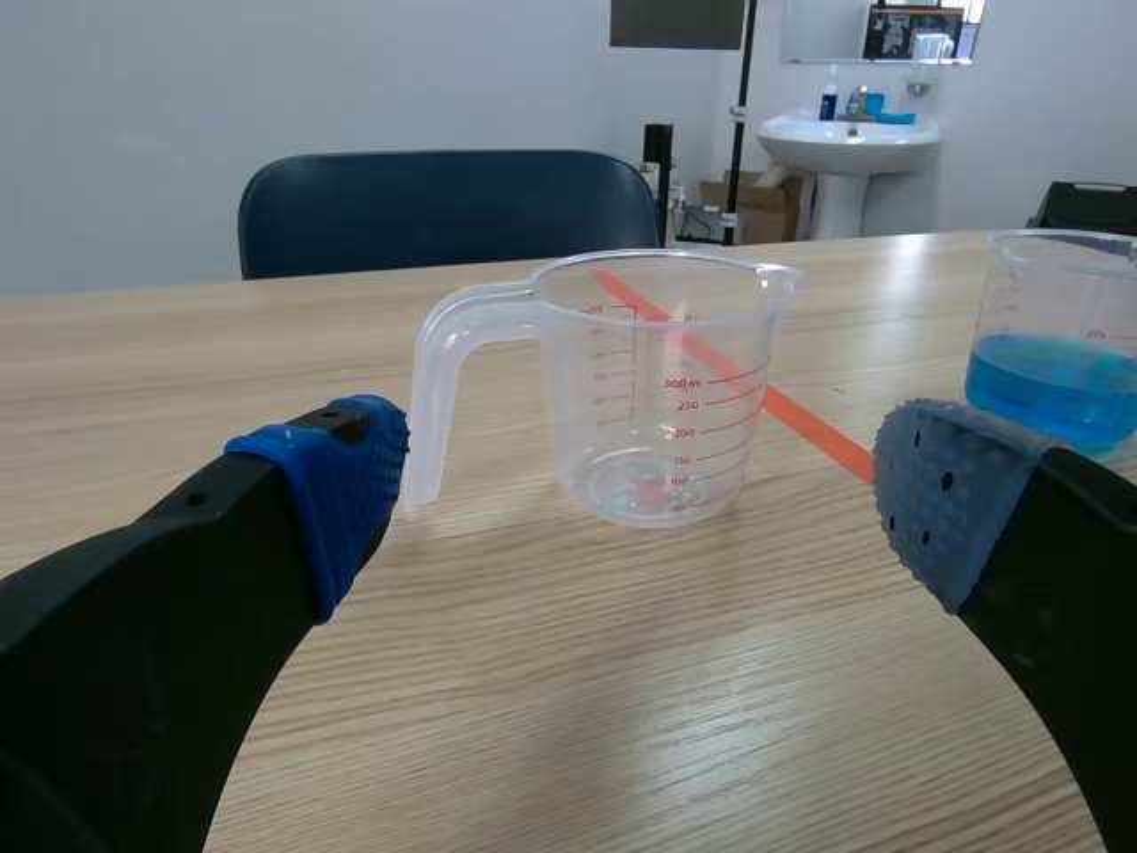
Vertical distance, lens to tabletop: 150 mm.
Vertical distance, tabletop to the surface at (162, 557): 107 mm.
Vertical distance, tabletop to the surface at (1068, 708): 82 mm.
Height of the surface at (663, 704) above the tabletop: 0 mm.
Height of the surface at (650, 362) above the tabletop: 72 mm.
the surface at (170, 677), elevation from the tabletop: 94 mm.
